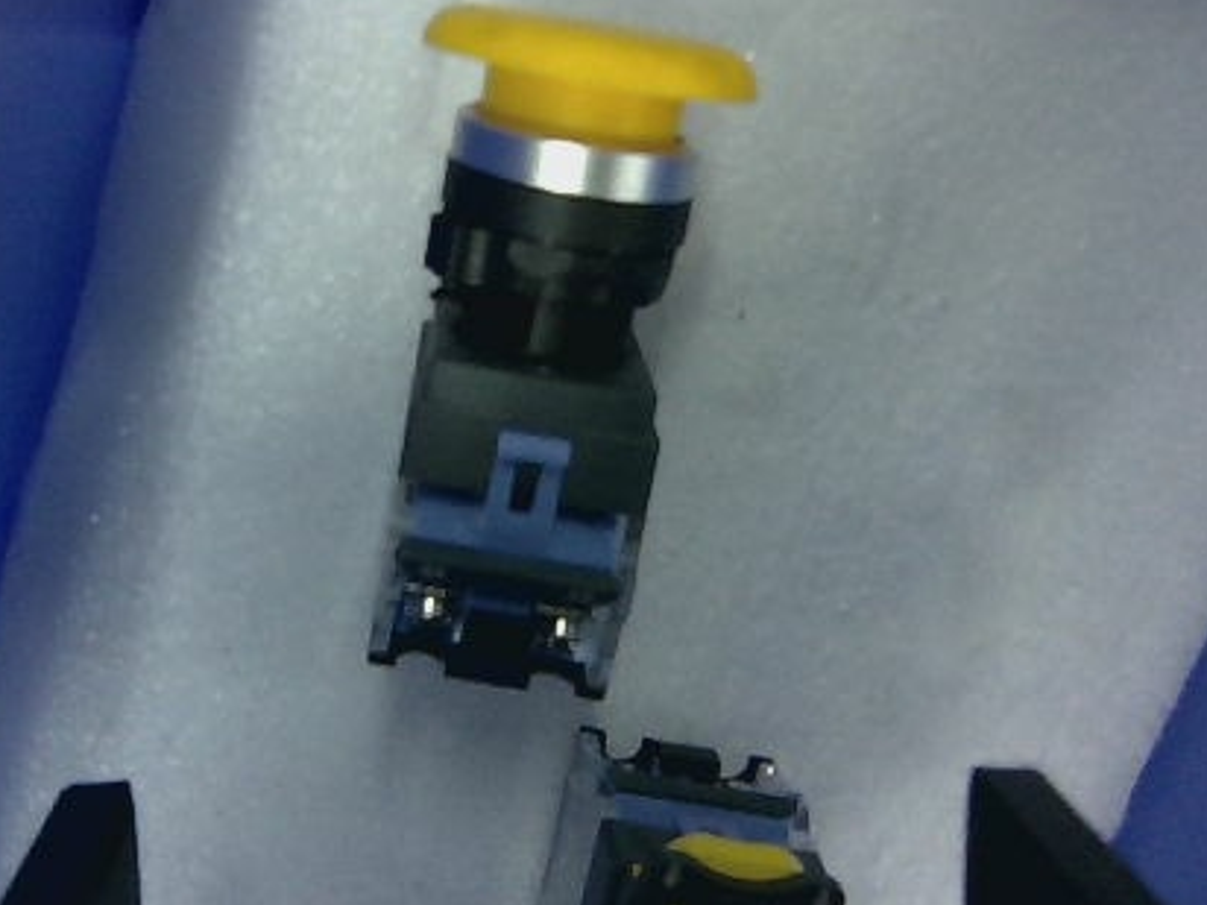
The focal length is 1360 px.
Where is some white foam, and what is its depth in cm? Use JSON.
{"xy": [997, 335], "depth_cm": 18.8}
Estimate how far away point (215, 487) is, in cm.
19.2
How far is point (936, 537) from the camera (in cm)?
19.3
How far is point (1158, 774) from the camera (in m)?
0.198
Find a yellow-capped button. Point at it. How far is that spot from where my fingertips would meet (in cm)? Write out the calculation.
Where the fingertips would meet: at (541, 811), depth: about 16.0 cm
Yellow-capped button: at (587, 83), depth: about 14.7 cm
Ahead = object depth - fingertip depth = 14.7 - 16.0 = -1.3 cm
Right of the fingertips: about 0.4 cm
Down from the fingertips: about -8.4 cm
Total distance = sqrt(ahead^2 + right^2 + down^2) = sqrt((-1.3)^2 + 0.4^2 + (-8.4)^2) = 8.5 cm
